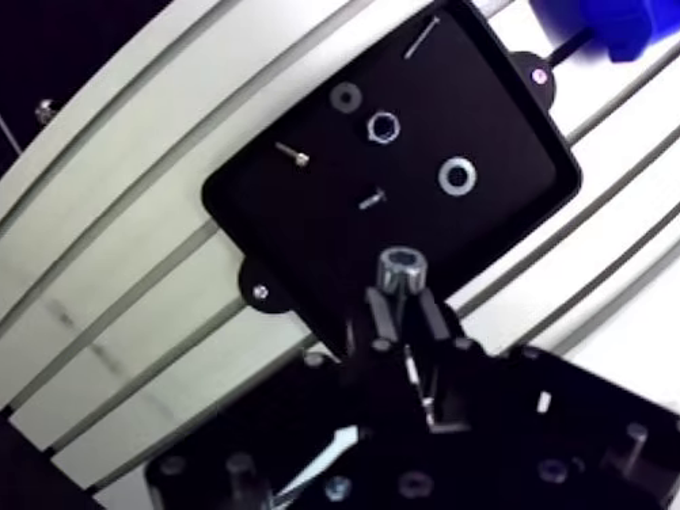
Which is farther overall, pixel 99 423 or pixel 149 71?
pixel 99 423

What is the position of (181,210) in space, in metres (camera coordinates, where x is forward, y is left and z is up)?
(0.315, 0.099, 0.028)

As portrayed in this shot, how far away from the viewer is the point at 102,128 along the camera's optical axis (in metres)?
0.295

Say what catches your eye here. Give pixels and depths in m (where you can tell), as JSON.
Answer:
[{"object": "thin pin", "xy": [421, 37], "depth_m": 0.287}, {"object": "bright washer", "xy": [459, 174], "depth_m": 0.315}, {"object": "dark ring", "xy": [345, 96]}, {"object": "nut", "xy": [382, 128], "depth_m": 0.302}, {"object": "black tray", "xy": [318, 224], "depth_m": 0.319}, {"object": "bolt", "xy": [402, 271], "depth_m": 0.166}]

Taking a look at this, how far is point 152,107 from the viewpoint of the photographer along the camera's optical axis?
0.967 feet

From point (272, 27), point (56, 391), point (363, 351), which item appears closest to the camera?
point (363, 351)

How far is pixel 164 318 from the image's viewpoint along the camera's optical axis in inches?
13.22

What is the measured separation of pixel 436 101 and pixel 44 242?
273mm

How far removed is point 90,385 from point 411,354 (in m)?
0.289

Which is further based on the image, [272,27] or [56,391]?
[56,391]

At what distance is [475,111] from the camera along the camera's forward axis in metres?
0.305

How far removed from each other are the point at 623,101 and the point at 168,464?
1.164 feet

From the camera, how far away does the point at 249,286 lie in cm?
32.2

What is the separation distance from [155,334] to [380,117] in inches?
8.11

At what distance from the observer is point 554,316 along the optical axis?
357mm

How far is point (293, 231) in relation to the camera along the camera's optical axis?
319 millimetres

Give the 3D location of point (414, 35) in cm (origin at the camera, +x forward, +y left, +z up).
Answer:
(28.9, -4.6, 13.0)

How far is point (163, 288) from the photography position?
329 mm
